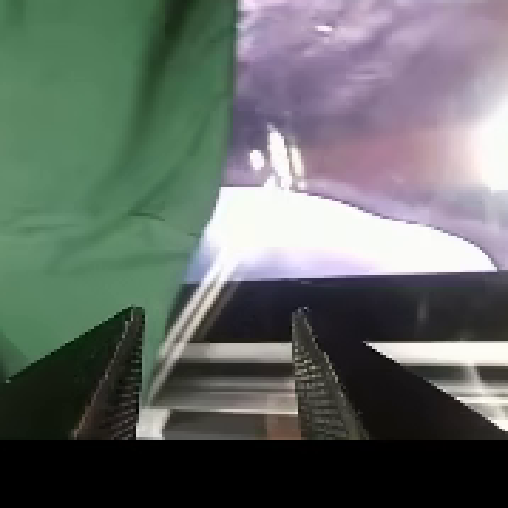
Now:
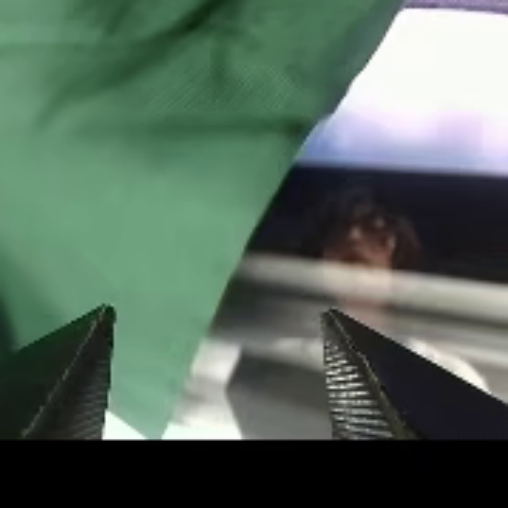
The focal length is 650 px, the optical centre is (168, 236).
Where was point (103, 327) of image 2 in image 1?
on the gripper
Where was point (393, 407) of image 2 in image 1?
on the gripper
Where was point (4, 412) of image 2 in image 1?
on the gripper
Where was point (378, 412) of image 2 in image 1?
on the gripper
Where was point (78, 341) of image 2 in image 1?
on the gripper
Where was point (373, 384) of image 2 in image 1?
on the gripper
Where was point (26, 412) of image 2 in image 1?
on the gripper
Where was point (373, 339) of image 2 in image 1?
on the gripper
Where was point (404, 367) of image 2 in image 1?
on the gripper
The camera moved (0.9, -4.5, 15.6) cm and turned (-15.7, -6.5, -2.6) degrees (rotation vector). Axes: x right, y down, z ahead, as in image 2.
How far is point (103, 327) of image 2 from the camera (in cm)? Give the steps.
Same point in image 1: it moves with the camera, so can't triangulate
Estimated depth: about 15.4 cm
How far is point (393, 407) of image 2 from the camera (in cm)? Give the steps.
Same point in image 1: it moves with the camera, so can't triangulate
Estimated depth: about 13.1 cm
